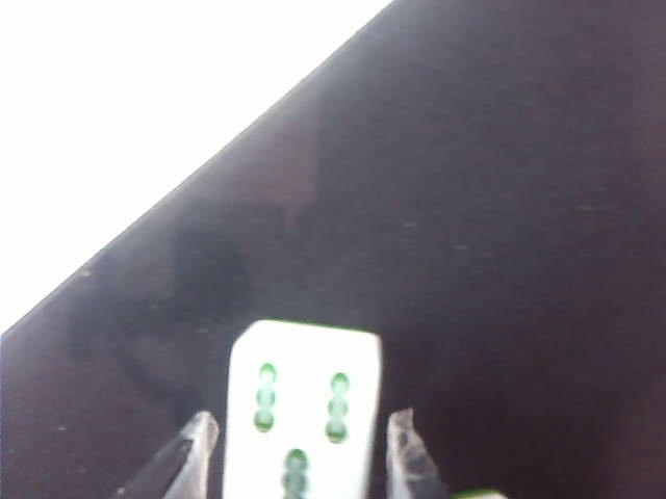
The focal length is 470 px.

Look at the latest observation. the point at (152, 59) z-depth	5 in
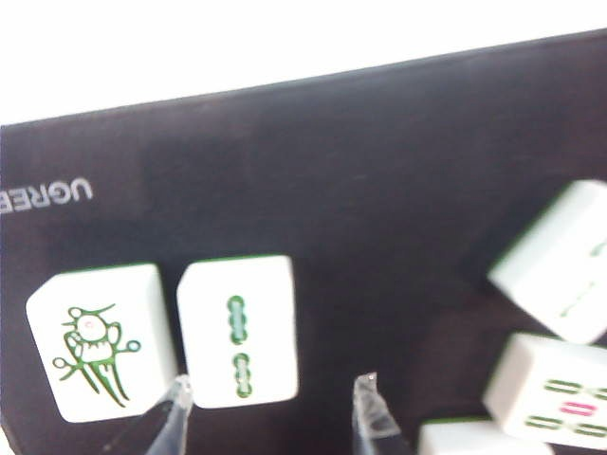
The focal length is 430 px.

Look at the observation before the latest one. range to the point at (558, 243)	5 in
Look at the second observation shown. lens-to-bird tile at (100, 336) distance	5 in
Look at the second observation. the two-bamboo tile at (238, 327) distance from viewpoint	5 in
